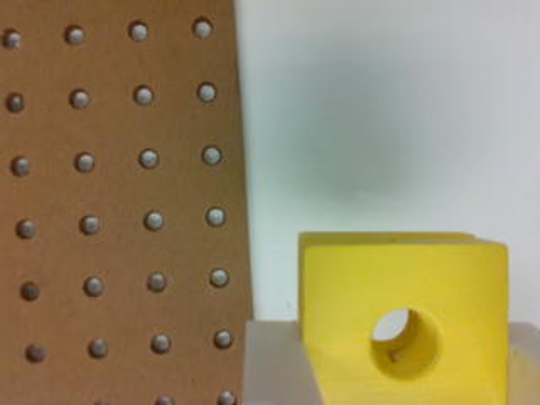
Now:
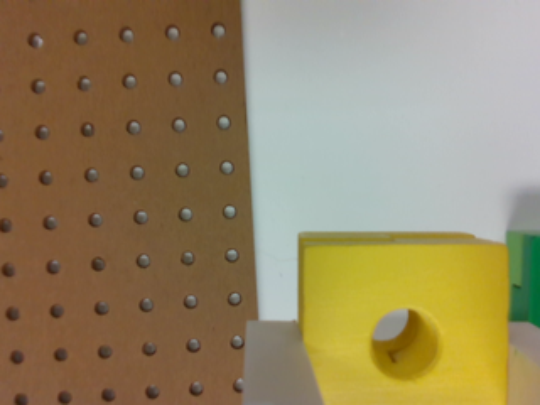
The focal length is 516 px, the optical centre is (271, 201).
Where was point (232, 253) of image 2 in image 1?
[219, 276]
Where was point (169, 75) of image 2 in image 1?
[129, 24]
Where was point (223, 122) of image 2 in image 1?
[206, 91]
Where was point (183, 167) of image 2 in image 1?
[149, 155]
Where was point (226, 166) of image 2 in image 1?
[211, 153]
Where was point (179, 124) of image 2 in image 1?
[144, 94]
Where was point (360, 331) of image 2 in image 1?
moved
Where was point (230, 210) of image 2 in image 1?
[216, 214]
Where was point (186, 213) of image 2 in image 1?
[155, 219]
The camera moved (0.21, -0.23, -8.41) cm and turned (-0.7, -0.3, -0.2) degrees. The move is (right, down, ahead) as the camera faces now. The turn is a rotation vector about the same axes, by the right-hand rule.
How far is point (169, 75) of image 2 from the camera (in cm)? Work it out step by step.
Match in image 1: (129, 24)
Lens distortion: small
Corrected for the turn = (129, 24) rotated by (0.7, 0.3, 0.2) degrees = (132, 17)
Disparity in y = 17 − 75 = -58 px
Pixels from centre = 17 − 201 = -184 px
Depth = (focal length × move down − pixels from centre × move ahead) ÷ disparity = (516 × (-0.23) − (-184) × (-8.41)) ÷ (-58) = (-118.68 − 1547.44) ÷ (-58) = -1666.12 ÷ (-58) = 28.7 cm
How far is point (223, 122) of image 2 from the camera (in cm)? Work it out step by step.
Match in image 1: (206, 91)
Lens distortion: small
Corrected for the turn = (206, 91) rotated by (0.7, 0.3, 0.2) degrees = (209, 84)
Disparity in y = 84 − 122 = -38 px
Pixels from centre = 84 − 201 = -117 px
Depth = (focal length × move down − pixels from centre × move ahead) ÷ disparity = (516 × (-0.23) − (-117) × (-8.41)) ÷ (-38) = (-118.68 − 983.97) ÷ (-38) = -1102.65 ÷ (-38) = 29.0 cm
